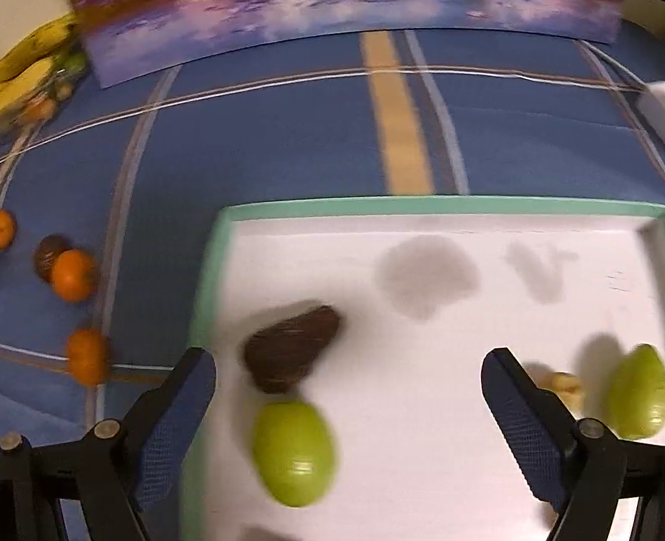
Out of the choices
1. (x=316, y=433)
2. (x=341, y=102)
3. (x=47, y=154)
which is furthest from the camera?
(x=47, y=154)

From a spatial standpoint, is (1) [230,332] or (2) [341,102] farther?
(2) [341,102]

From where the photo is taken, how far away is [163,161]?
10.20 inches

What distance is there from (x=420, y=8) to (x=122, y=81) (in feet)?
1.053

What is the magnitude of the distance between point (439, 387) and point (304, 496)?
0.086 meters

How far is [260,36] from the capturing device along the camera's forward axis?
0.995 ft

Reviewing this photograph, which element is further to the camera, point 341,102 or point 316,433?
point 341,102

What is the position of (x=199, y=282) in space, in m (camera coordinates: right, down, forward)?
(-0.081, 0.008, 0.218)

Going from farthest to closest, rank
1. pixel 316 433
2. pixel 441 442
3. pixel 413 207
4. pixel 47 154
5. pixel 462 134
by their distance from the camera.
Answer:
1. pixel 47 154
2. pixel 462 134
3. pixel 413 207
4. pixel 441 442
5. pixel 316 433

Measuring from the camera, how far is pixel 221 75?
0.297m

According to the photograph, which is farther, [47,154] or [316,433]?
[47,154]

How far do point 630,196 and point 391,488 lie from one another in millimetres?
253

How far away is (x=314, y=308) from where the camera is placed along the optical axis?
0.188 metres

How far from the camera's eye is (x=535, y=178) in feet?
0.709

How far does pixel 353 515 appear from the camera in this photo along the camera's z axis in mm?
158

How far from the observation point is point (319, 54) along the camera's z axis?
0.291 m

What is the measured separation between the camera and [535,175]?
21.7 cm

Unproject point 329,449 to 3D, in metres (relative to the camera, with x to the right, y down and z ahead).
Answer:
(-0.002, 0.077, 0.148)

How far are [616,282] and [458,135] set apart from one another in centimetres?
14.6

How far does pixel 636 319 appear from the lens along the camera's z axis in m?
0.174

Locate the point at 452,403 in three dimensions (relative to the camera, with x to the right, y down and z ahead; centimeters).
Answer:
(6.0, 6.8, 17.5)

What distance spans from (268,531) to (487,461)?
118 mm

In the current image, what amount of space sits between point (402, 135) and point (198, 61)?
0.231 metres
